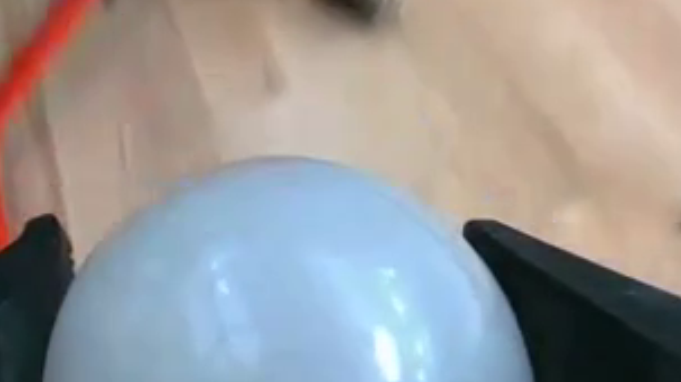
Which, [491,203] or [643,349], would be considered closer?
[643,349]

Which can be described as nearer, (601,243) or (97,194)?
(601,243)

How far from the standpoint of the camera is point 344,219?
0.084 metres

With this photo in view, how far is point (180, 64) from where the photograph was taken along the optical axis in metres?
0.389

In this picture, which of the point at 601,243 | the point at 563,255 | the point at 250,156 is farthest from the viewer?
the point at 250,156

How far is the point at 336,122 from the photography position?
35.4cm

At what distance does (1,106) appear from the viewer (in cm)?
36.1

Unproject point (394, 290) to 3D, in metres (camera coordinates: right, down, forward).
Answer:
(0.005, 0.010, 0.081)

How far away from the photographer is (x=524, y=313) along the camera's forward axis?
95mm

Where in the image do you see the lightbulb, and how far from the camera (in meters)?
(288, 349), 0.076 meters

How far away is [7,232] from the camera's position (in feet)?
1.152

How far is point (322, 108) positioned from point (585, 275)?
0.274 m

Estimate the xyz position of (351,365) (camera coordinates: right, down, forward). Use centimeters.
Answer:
(0.1, 1.7, 7.7)

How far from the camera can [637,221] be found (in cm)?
30.8

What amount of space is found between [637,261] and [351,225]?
0.244 metres

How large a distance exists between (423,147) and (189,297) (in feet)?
0.882

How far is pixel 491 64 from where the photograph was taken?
354mm

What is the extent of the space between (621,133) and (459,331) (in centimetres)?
26.7
